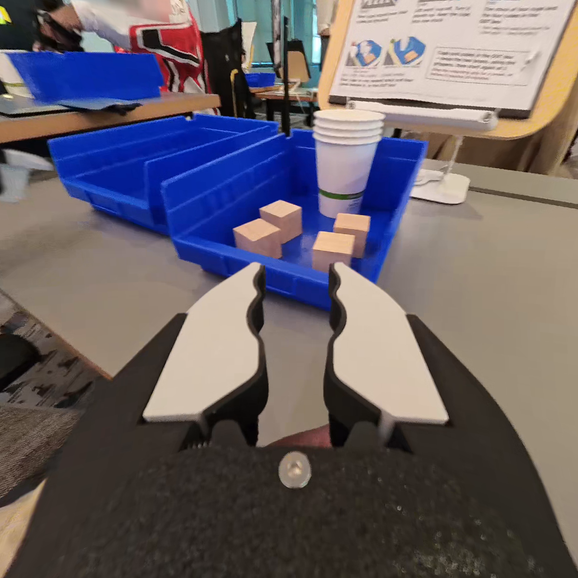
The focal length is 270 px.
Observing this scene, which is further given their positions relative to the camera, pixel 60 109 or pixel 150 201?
pixel 60 109

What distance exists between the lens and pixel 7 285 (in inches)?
12.13

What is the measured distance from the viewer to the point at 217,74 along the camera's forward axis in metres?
1.398

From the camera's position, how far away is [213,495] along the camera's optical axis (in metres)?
0.047

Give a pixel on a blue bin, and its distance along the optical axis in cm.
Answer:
[221,188], 31.7 cm

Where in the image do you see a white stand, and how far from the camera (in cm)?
[441, 184], 50.0 cm

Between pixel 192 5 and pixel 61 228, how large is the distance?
6.727m

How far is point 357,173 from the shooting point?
35.4cm

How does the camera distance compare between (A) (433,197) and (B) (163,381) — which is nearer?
(B) (163,381)

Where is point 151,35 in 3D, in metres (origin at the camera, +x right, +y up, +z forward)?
(-0.478, 0.900, 0.956)

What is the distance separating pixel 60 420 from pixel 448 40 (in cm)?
137.8

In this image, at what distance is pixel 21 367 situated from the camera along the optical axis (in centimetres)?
27.4

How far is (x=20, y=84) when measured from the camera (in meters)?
0.735

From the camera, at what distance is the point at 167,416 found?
6.3cm

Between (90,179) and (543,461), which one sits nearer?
(543,461)

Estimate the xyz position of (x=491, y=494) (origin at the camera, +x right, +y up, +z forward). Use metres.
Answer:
(0.038, -0.038, 0.048)

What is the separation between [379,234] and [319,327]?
0.197m

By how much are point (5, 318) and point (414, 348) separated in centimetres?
73.7

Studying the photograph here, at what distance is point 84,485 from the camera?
0.052m
